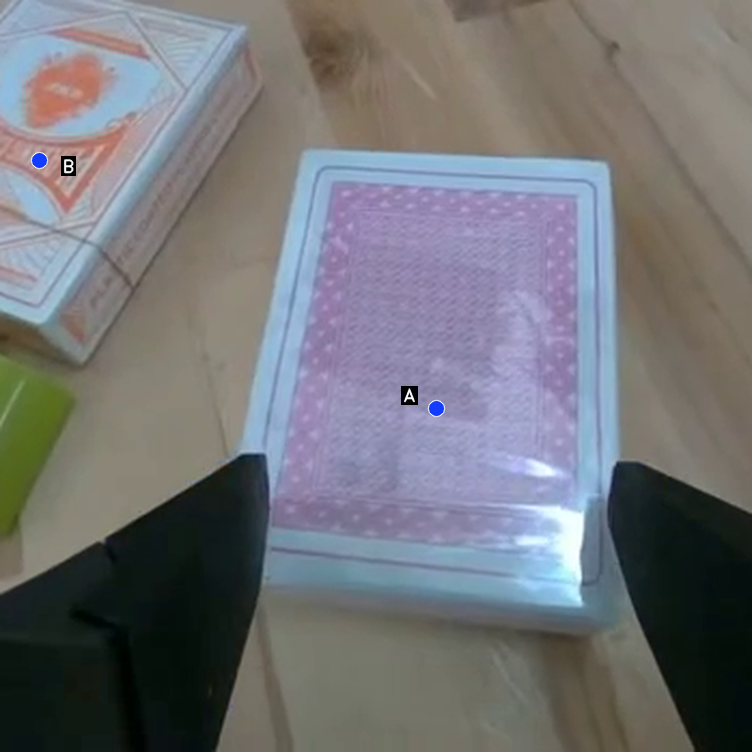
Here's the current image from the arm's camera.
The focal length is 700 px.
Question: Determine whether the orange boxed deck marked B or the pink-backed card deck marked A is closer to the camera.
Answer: pink-backed card deck

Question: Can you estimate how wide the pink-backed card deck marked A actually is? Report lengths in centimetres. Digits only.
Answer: 6.5

